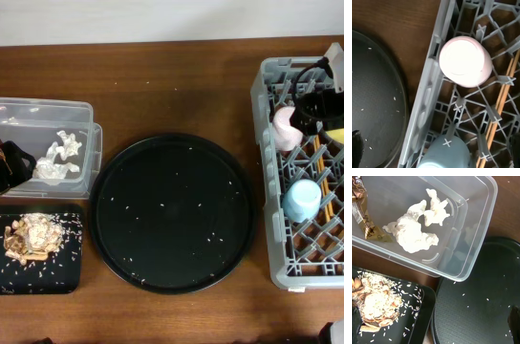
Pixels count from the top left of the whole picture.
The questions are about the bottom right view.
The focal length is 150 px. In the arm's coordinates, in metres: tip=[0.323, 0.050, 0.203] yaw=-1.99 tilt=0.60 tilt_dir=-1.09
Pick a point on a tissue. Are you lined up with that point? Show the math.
Tissue: at (414, 227)
Where the gripper would land if it went straight down: (392, 277)
Offset right in the image ≈ 0.031 m
Offset up in the image ≈ 0.089 m
Image right, in the arm's axes = (cos(yaw), sin(yaw)) = (cos(-1.99), sin(-1.99)) = (-0.407, -0.913)
Image up, in the arm's axes = (-sin(yaw), cos(yaw)) = (0.913, -0.407)
Move = offset right × image right + offset up × image up = 0.031 × (-0.407, -0.913) + 0.089 × (0.913, -0.407) = (0.069, -0.065) m
Target = tip + move = (0.323, 0.050) + (0.069, -0.065) = (0.392, -0.015) m
Length of the move = √(0.069² + (-0.065)²) = 0.095 m
Lined up (within 0.02 m)? 0.095 ≥ 0.02, so no
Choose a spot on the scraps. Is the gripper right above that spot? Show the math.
Scraps: at (370, 304)
Where the gripper would land if it went straight down: (392, 277)
Offset right in the image ≈ -0.038 m
Offset up in the image ≈ -0.045 m
Image right, in the arm's axes = (cos(yaw), sin(yaw)) = (cos(-1.99), sin(-1.99)) = (-0.407, -0.913)
Image up, in the arm's axes = (-sin(yaw), cos(yaw)) = (0.913, -0.407)
Move = offset right × image right + offset up × image up = -0.038 × (-0.407, -0.913) + (-0.045) × (0.913, -0.407) = (-0.026, 0.053) m
Target = tip + move = (0.323, 0.050) + (-0.026, 0.053) = (0.297, 0.103) m
Length of the move = √((-0.026)² + 0.053²) = 0.059 m
Lined up (within 0.02 m)? 0.059 ≥ 0.02, so no
